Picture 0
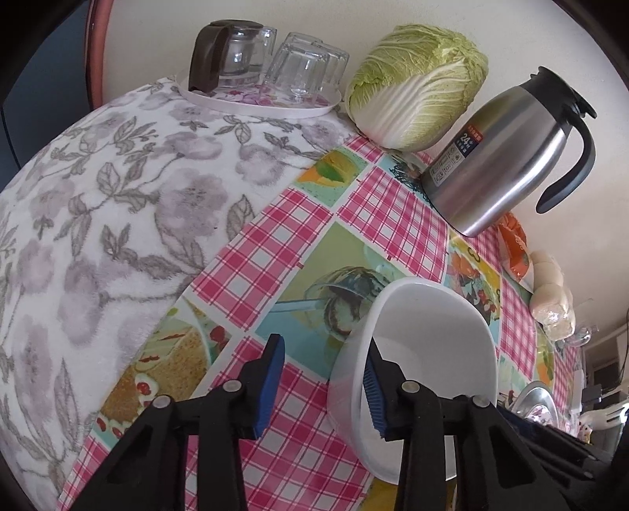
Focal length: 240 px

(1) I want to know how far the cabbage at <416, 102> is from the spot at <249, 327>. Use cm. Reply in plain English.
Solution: Between the cabbage at <416, 102> and the spot at <249, 327>, the distance is 28.5 cm.
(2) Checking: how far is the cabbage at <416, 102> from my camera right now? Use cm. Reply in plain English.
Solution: The cabbage at <416, 102> appears at a camera distance of 20.7 cm.
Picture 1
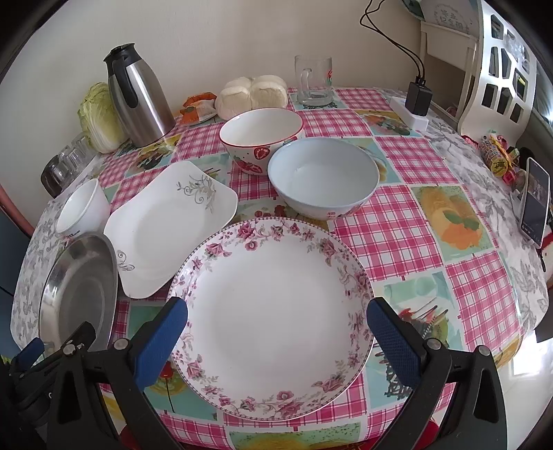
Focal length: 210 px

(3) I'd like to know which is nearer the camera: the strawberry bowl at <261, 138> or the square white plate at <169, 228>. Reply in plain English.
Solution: Comparing the strawberry bowl at <261, 138> with the square white plate at <169, 228>, the nearer to the camera is the square white plate.
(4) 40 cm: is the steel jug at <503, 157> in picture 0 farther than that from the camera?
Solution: nope
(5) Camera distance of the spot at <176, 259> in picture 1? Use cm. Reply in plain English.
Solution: Along the camera's viewing axis, the spot at <176, 259> in picture 1 is 22.2 cm out.
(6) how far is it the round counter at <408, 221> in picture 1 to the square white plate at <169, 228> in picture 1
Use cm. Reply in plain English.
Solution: The straight-line distance between the round counter at <408, 221> in picture 1 and the square white plate at <169, 228> in picture 1 is 29.9 cm.
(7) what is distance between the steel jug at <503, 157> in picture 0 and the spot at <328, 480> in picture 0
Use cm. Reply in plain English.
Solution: Taking depth into account, the steel jug at <503, 157> in picture 0 and the spot at <328, 480> in picture 0 are 34.6 cm apart.
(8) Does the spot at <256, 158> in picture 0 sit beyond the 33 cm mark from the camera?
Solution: nope
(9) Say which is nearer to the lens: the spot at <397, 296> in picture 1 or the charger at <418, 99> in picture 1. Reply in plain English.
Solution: Comparing the spot at <397, 296> in picture 1 and the charger at <418, 99> in picture 1, the smaller distance from the camera belongs to the spot at <397, 296> in picture 1.
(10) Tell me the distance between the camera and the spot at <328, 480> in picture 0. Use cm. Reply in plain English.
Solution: The photo places the spot at <328, 480> in picture 0 at a depth of 11.4 cm.
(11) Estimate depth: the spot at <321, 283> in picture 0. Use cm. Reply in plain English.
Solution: Relative to the camera, the spot at <321, 283> in picture 0 sits at a depth of 17.4 cm.
